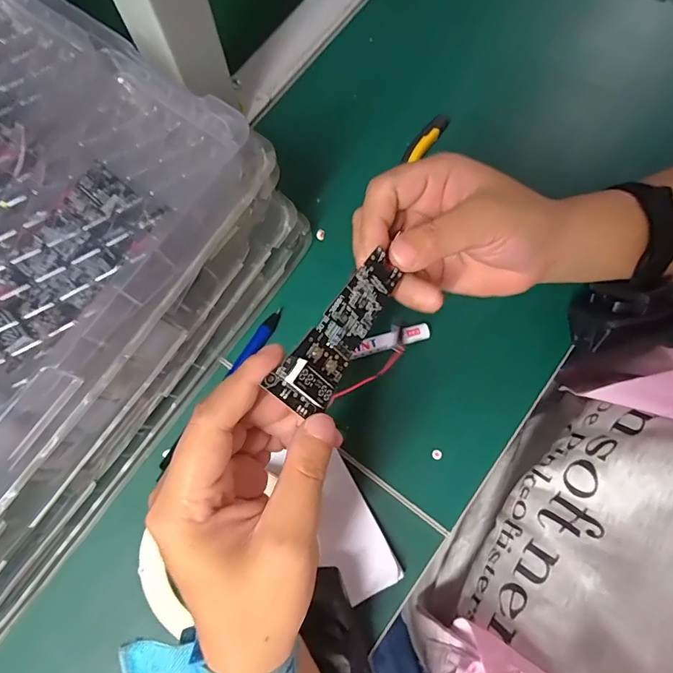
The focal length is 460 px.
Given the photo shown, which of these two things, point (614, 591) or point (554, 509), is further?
point (554, 509)

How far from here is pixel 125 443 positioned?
10.95 inches

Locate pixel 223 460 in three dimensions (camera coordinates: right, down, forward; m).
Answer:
(-0.042, 0.046, 0.169)

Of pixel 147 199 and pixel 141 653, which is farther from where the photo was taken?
pixel 147 199

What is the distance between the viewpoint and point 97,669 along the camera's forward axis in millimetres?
286

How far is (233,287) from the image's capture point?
28.7 centimetres

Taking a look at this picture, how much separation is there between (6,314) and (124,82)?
0.14m

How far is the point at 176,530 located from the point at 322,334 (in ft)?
0.30

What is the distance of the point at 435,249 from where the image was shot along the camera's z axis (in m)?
0.21

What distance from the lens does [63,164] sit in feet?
0.81

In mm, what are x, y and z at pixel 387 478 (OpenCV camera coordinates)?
(34, 95, 305)

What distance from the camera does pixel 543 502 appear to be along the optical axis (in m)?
0.27

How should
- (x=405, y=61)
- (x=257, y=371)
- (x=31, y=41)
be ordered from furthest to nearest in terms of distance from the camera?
(x=405, y=61) > (x=31, y=41) > (x=257, y=371)

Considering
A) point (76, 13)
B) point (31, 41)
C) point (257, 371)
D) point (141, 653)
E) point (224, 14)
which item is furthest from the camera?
point (224, 14)

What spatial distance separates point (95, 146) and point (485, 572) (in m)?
0.33

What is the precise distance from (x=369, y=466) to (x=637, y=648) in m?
0.16

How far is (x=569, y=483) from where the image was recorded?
0.27 m

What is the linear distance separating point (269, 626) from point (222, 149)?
0.22 meters

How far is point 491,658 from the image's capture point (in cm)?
21.7

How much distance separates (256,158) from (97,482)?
0.694 feet

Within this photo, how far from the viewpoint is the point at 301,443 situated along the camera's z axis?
185 mm

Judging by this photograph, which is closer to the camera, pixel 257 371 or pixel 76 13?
pixel 257 371

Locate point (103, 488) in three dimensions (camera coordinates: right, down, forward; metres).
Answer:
(-0.148, 0.096, 0.291)
